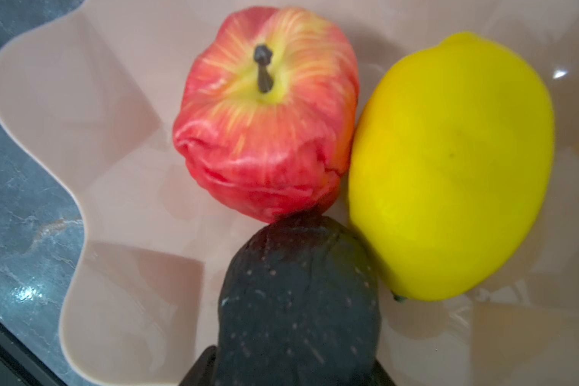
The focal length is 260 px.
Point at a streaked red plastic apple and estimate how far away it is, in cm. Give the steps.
Location: (263, 128)
Endpoints: (185, 86), (351, 135)
Apparent span = sqrt((351 - 185)**2 + (135 - 86)**2) = 173 px
True span ~ 5.3 cm
Depth = focal length * true span / apparent span = 260 * 5.3 / 173 = 8.0 cm
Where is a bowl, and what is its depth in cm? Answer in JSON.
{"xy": [529, 358], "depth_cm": 9.2}
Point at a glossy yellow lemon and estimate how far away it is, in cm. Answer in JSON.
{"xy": [453, 141], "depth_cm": 7.0}
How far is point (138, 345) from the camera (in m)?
0.101
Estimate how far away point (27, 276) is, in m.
0.183
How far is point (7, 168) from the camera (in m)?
0.181
